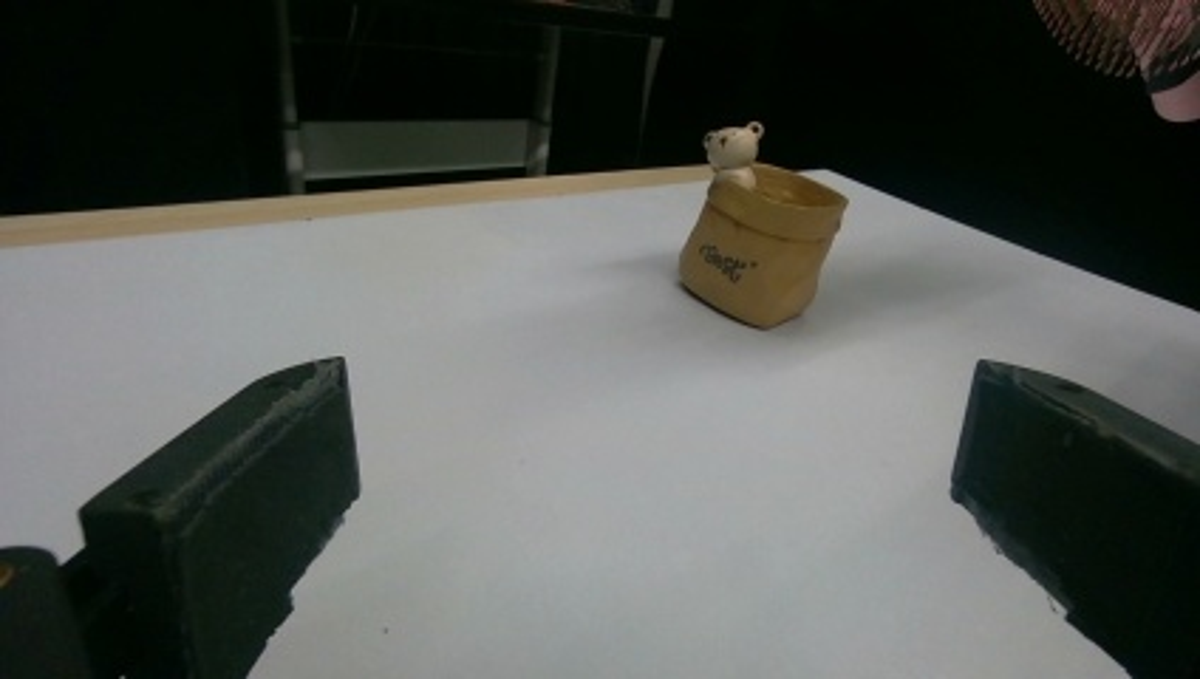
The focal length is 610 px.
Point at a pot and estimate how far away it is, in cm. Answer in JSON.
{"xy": [762, 247], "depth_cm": 33.8}
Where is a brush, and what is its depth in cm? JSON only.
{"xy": [1125, 38], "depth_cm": 27.0}
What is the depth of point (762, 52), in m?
1.53
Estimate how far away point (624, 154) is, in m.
2.41
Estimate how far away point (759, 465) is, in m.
0.26
